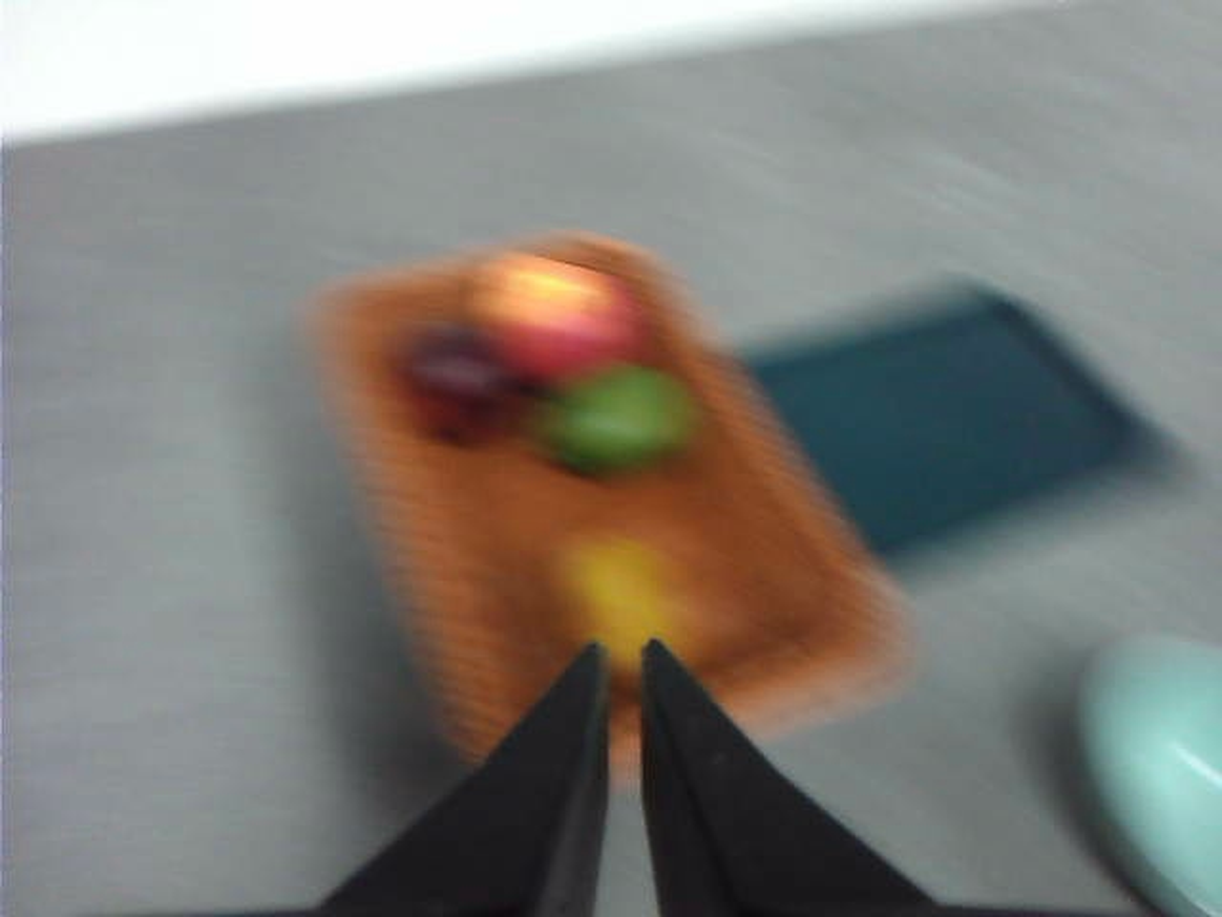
Prompt: i wonder if the apple at pixel <562, 319> is wider than 1.2 inches
(Y/N)
Response: Y.

Prompt: Give the depth of the apple at pixel <562, 319> relative to the camera. No need to be exact. Say it as you would aloud.
Response: Eighteen inches.

Prompt: What's the span of the apple at pixel <562, 319> along its longest direction? No need to be exact. Say it as you would aloud.
Response: Four inches.

